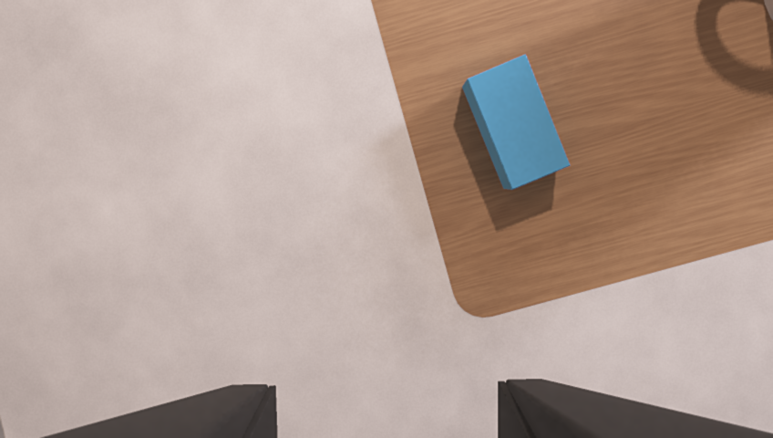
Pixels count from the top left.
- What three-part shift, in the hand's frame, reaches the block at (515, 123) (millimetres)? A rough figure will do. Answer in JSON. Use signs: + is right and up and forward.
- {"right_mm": 63, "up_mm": 65, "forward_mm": 204}
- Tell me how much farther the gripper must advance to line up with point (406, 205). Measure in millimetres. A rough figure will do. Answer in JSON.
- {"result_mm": 234}
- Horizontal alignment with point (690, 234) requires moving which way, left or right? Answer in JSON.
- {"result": "right"}
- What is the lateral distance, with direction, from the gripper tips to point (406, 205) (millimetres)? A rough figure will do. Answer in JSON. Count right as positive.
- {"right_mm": 11}
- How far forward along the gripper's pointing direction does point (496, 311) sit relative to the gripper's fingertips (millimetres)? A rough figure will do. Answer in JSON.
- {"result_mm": 231}
